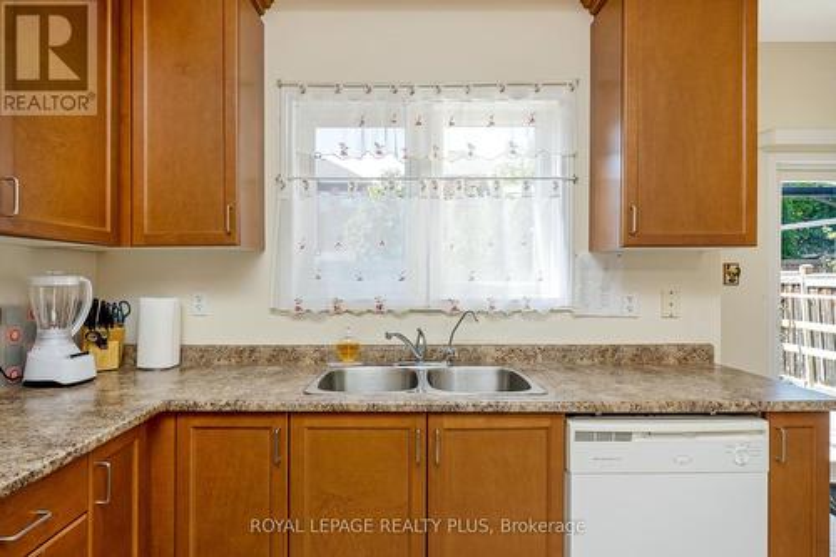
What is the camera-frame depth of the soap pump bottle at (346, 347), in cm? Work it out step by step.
Opposite edges: (348, 325), (348, 364)
Actual size across the line of sight ≈ 16.6 cm
Size in the image = 364 - 325 = 39 px
Focal length ≈ 480 px
Depth = focal length × actual size / size in the image = 480 × 16.6 / 39 = 204.3 cm
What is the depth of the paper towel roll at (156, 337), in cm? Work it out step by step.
Opposite edges: (160, 297), (158, 369)
Actual size across the line of sight ≈ 30.5 cm
Size in the image = √((160 - 158)² + (369 - 297)²) = 72 px
Depth = focal length × actual size / size in the image = 480 × 30.5 / 72 = 203.3 cm
